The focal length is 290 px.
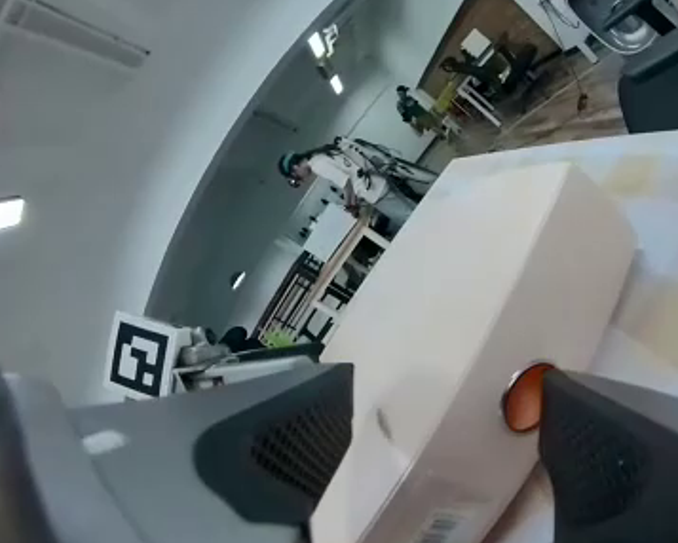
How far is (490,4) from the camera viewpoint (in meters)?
2.06

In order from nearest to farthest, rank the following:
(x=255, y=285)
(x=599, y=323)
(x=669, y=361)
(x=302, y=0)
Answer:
(x=669, y=361) < (x=599, y=323) < (x=302, y=0) < (x=255, y=285)

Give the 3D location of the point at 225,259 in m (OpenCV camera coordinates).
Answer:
(-2.138, -0.196, 5.615)

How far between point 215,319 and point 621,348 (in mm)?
6421

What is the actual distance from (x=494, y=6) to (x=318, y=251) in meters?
3.27

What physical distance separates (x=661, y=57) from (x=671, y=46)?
2.9cm

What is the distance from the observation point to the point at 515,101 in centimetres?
261.3

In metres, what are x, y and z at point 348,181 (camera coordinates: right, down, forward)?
(0.050, -0.680, 2.161)

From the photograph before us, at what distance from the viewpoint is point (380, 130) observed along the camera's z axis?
4.68 m

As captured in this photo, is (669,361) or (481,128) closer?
(669,361)

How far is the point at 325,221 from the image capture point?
2250mm

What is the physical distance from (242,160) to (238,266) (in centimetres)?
195.5

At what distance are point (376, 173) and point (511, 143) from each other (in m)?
1.37

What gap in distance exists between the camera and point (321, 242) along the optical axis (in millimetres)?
2418

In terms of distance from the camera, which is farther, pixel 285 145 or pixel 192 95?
pixel 285 145

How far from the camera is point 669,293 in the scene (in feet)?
0.21

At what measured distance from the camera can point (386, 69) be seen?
169.93 inches

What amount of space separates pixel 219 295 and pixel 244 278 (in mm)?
606

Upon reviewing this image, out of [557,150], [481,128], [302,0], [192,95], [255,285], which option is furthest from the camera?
[255,285]

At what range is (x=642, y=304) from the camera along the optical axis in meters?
0.07

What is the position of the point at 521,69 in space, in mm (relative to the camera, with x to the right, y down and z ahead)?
(1591, -1931, 1911)

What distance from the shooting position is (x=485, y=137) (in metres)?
3.00

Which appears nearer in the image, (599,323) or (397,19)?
(599,323)
